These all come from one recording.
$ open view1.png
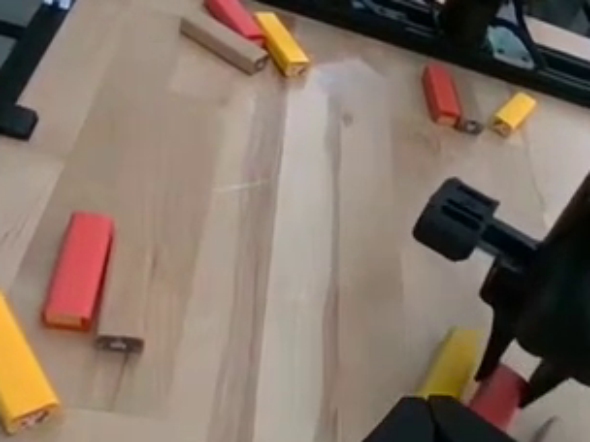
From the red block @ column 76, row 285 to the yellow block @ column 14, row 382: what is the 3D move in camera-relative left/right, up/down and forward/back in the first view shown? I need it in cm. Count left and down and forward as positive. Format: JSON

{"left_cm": 0.9, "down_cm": 4.7, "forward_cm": -4.3}

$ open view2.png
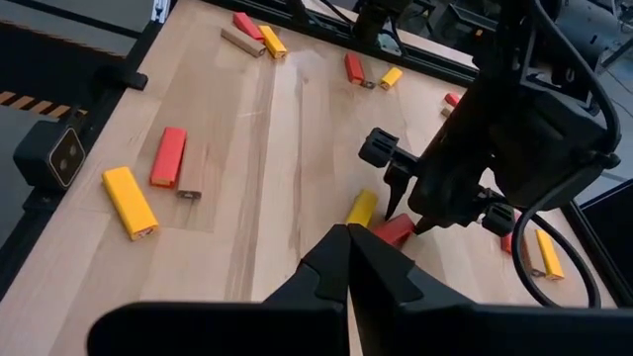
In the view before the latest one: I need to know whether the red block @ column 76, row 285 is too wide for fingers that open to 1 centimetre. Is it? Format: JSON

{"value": true}

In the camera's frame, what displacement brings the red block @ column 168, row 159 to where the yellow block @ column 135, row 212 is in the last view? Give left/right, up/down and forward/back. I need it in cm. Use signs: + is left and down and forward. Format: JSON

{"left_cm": 0.9, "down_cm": 5.2, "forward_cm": -4.7}

